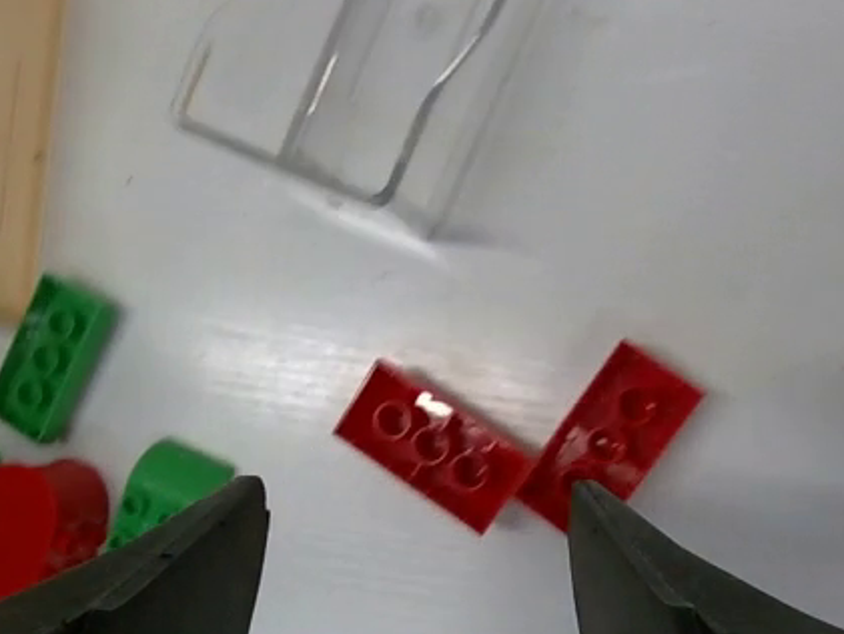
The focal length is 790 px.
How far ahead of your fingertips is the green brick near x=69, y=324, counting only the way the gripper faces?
Around 14.4 centimetres forward.
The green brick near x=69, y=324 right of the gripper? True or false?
False
